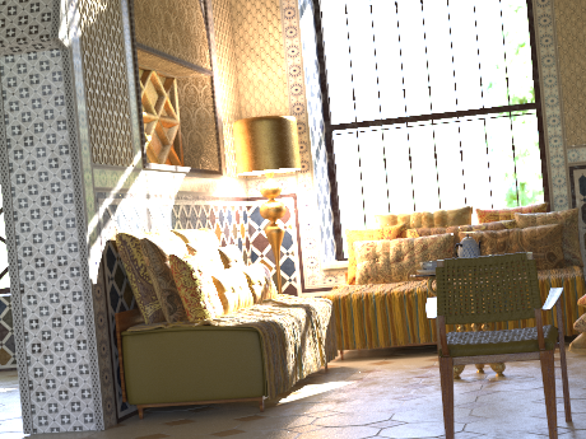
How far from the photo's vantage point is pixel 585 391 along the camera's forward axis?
8.80 metres

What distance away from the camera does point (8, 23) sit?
361 inches

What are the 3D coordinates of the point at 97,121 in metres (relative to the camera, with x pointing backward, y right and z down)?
(-9.67, -1.66, -0.83)

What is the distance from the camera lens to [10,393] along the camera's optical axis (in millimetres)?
12287

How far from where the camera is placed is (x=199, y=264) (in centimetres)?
977

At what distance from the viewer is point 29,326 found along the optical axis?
9.28m

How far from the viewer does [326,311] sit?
1157 cm

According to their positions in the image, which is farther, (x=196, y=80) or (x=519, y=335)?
(x=196, y=80)

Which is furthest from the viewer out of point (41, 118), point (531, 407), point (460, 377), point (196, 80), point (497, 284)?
point (196, 80)

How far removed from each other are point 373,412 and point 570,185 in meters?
5.43

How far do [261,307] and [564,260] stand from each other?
3.84 meters

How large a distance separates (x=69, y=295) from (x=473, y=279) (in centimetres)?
366

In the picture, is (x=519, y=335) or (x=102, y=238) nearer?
(x=519, y=335)

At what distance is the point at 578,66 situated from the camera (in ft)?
42.9

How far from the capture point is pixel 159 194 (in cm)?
1097

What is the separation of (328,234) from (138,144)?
170 inches

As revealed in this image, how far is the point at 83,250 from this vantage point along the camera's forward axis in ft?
30.0

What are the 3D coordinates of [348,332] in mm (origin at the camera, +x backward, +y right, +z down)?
(-12391, 612, 1249)

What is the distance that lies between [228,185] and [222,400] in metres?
4.31

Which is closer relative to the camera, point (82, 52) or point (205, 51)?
point (82, 52)

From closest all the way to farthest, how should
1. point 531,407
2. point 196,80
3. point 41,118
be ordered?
point 531,407
point 41,118
point 196,80

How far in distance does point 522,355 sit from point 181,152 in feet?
20.4

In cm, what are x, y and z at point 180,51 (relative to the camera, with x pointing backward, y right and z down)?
(-1195, -118, -177)
